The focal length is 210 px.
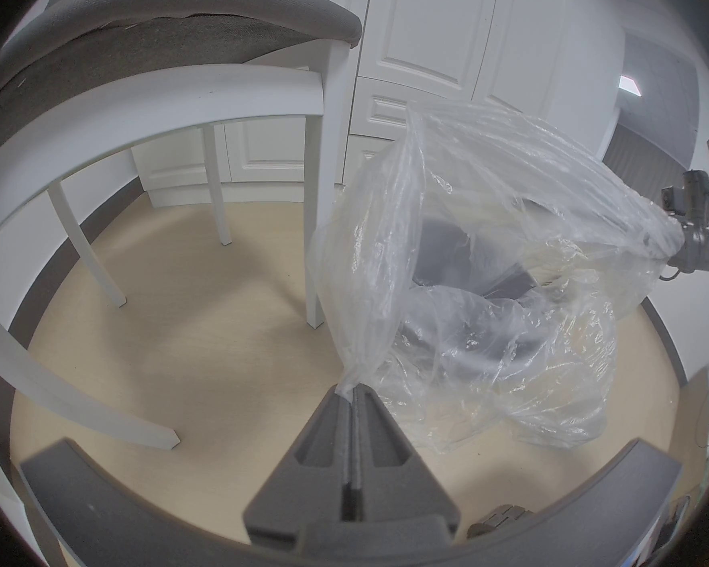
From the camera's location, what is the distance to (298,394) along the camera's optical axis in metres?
0.31

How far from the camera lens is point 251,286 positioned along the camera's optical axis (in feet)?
1.46

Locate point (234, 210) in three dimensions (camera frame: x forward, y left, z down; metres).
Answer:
(0.657, 0.431, -0.264)

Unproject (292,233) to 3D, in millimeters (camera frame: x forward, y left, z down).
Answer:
(604, 186, -153)

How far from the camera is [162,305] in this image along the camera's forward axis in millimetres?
361

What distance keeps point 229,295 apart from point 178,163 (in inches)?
22.60

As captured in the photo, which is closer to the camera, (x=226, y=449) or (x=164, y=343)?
(x=226, y=449)

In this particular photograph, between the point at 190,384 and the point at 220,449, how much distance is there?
0.409ft

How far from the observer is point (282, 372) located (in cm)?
33.1

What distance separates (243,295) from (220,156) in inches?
20.26

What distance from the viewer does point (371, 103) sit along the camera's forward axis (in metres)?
0.51

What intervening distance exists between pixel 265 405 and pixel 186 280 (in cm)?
36.4

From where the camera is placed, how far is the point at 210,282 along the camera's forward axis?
43.0cm

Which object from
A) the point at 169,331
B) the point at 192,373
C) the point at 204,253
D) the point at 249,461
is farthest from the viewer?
the point at 204,253

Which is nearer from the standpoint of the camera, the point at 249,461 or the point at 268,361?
the point at 249,461

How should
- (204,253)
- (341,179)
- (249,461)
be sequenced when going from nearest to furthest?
1. (249,461)
2. (204,253)
3. (341,179)

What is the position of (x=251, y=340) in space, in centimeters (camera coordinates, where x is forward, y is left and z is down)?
(35.8, 19.3, 10.8)

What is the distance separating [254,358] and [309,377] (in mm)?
105

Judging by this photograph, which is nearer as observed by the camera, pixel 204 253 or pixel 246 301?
pixel 246 301

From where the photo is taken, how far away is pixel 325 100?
14.2 cm

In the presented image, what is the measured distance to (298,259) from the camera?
53.1 cm

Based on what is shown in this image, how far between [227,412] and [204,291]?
0.908ft

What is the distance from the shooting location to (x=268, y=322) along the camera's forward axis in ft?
1.28
